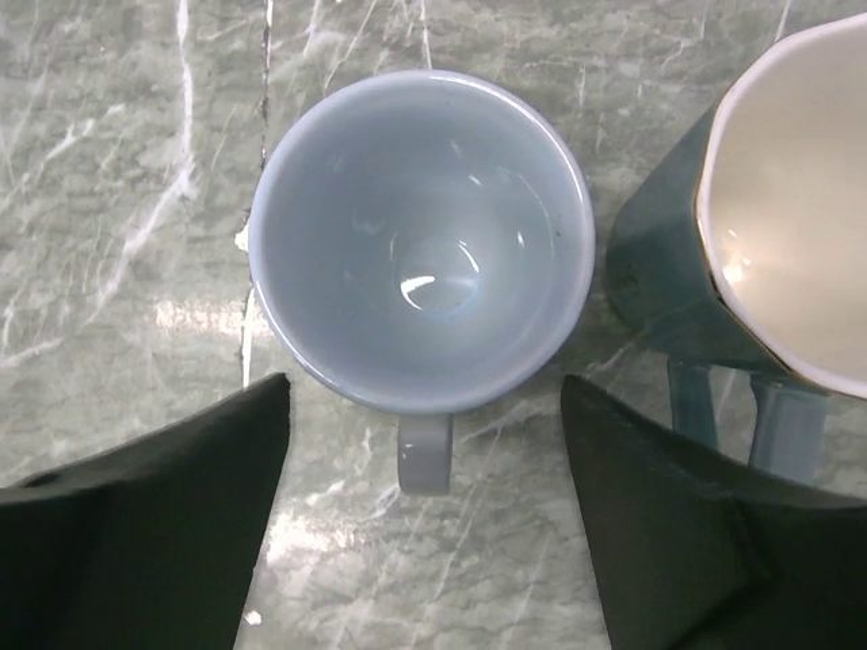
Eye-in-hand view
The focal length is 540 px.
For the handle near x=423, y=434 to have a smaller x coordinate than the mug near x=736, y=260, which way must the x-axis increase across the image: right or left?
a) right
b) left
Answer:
a) right
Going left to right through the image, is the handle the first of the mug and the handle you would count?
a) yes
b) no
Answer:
a) yes
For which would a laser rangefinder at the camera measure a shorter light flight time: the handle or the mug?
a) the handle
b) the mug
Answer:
a) the handle
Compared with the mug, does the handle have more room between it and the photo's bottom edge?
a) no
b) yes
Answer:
a) no
